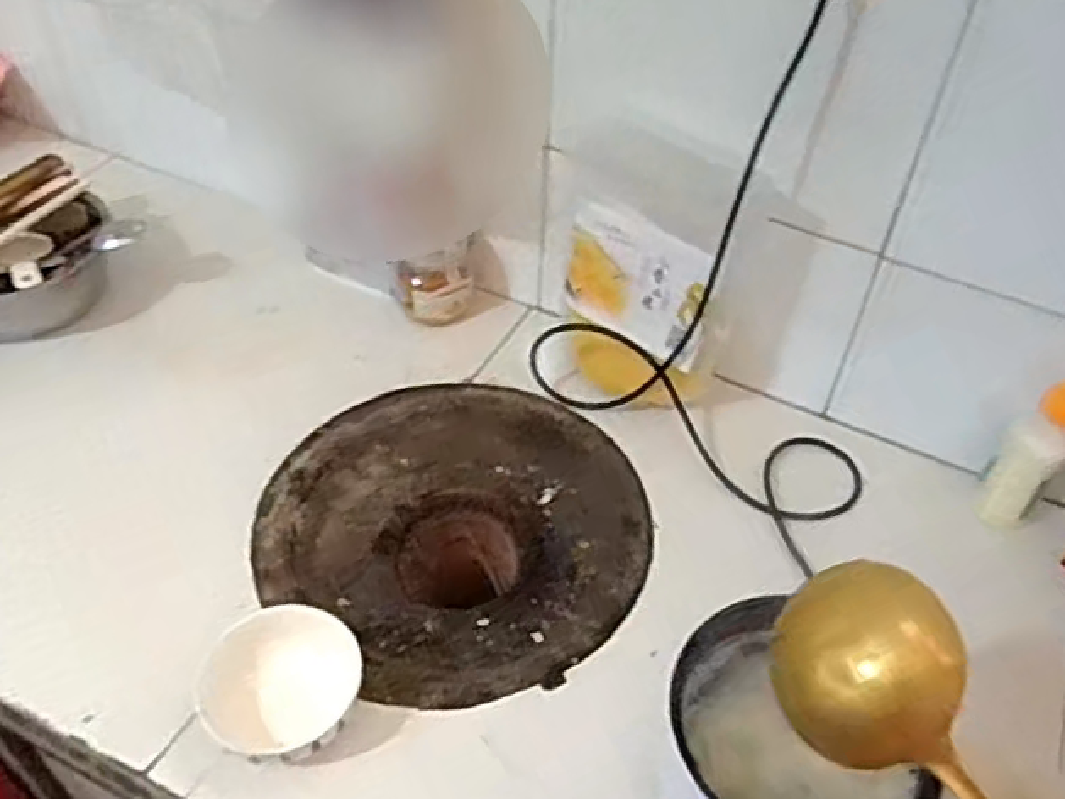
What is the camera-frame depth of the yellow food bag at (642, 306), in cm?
91.4
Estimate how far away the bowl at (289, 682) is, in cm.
70.4
